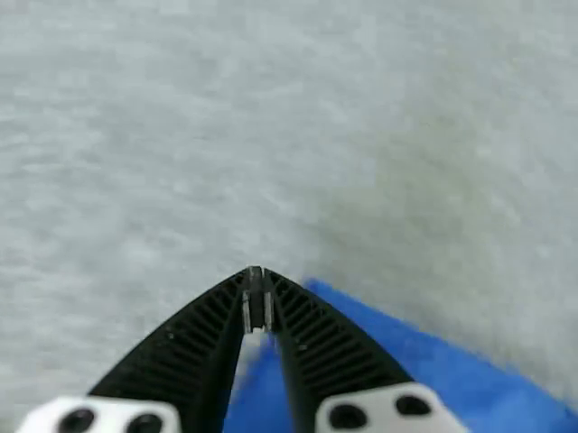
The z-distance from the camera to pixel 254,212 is 20 cm.
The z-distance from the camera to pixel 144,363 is 9 cm.
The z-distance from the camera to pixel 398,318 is 21 cm.
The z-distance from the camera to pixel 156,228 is 19 cm.
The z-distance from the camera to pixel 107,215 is 19 cm.
